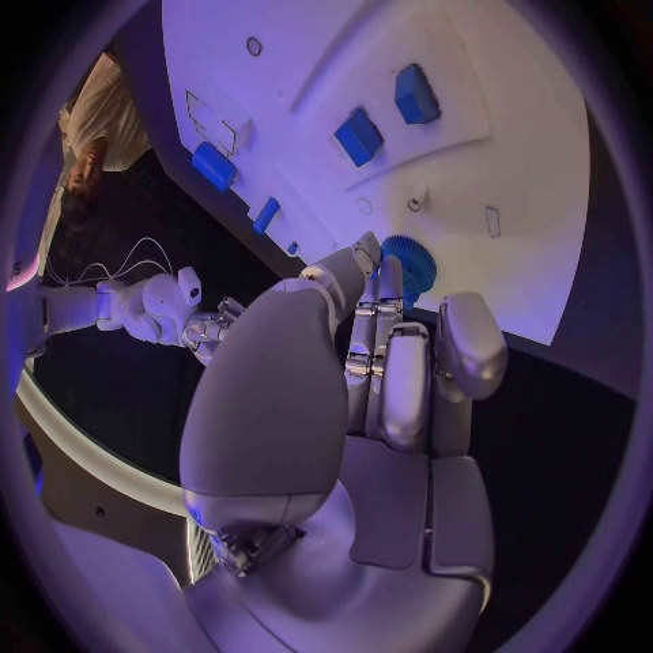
Prompt: Say which is more distant from the camera: the spot at pixel (444, 172) or the gear at (406, 265).
(a) the spot at pixel (444, 172)
(b) the gear at (406, 265)
Response: (b)

Prompt: is the camera less than 30 centimeters away from the spot at pixel (221, 242)
(a) Yes
(b) No
Response: (b)

Prompt: Please determine whether the spot at pixel (421, 255) is closer to the camera than the spot at pixel (313, 229).
(a) Yes
(b) No
Response: (a)

Prompt: What is the direct line distance between the gear at (406, 265) and the spot at pixel (421, 255)?
(a) 4.2 centimeters
(b) 1.6 centimeters
(c) 2.6 centimeters
Response: (b)

Prompt: I want to know how far the spot at pixel (472, 162) is from the camera.
(a) 3.6 centimeters
(b) 1.9 centimeters
(c) 1.0 centimeters
(d) 6.6 centimeters
Response: (d)

Prompt: Find the distance between the spot at pixel (407, 131) and the camera.
(a) 7.1 centimeters
(b) 3.9 centimeters
(c) 23.4 centimeters
(d) 12.9 centimeters
Response: (a)

